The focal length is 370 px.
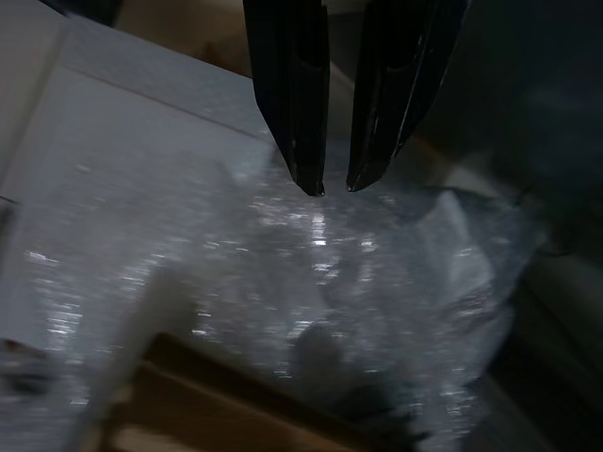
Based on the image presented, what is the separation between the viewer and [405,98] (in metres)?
0.073

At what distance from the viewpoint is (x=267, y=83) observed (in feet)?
0.242

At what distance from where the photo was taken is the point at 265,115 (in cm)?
8.0

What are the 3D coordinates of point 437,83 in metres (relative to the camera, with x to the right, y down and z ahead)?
(0.027, -0.030, 0.073)

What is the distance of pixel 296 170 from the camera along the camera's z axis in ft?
0.307

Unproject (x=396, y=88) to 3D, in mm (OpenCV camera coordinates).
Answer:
(18, -28, 71)

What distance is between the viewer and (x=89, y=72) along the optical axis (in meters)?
0.309

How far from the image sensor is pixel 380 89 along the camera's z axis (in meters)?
0.071

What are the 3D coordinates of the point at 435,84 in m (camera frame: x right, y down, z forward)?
(0.026, -0.030, 0.073)

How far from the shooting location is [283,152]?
0.293ft

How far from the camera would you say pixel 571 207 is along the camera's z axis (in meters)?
0.881

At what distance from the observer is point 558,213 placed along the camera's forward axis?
0.894m
